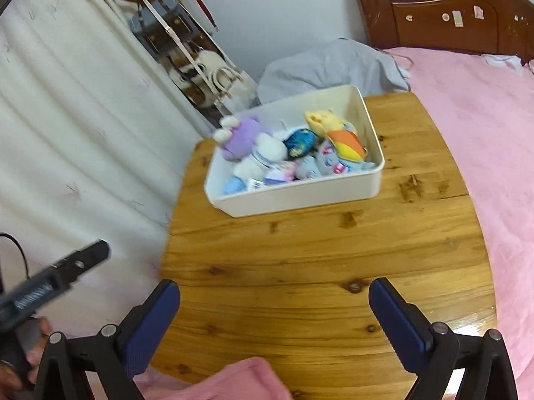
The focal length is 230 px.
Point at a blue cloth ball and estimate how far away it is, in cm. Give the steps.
Location: (300, 141)
Opposite edges: (286, 148), (318, 136)
Size in the image = sqrt((318 - 286)**2 + (148 - 136)**2) = 34 px
Real size ~ 6.8 cm
Distance = focal length * real size / size in the image = 230 * 6.8 / 34 = 46.0 cm
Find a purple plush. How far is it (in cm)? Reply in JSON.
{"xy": [240, 139], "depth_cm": 44.7}
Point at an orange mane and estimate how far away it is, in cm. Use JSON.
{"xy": [347, 141], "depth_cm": 32.0}
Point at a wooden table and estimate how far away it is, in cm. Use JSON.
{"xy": [327, 249], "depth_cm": 34.7}
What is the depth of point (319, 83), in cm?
67.5
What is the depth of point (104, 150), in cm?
47.4
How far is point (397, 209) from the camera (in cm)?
33.6
